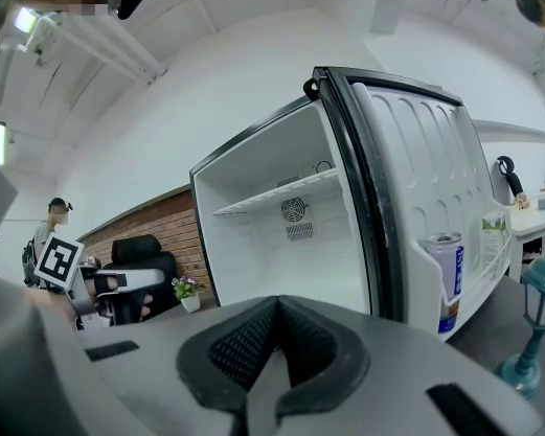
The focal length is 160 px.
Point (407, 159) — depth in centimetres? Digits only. 17.1
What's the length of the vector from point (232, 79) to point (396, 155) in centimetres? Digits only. 128.4
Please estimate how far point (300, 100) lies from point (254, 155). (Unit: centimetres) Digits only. 16.3
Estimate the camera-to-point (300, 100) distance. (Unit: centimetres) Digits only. 22.9
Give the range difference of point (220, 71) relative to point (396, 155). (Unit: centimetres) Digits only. 78.3
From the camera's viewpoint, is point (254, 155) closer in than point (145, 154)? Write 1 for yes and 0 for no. 1
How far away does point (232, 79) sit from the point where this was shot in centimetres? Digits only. 92.2
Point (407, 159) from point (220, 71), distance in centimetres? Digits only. 147.1
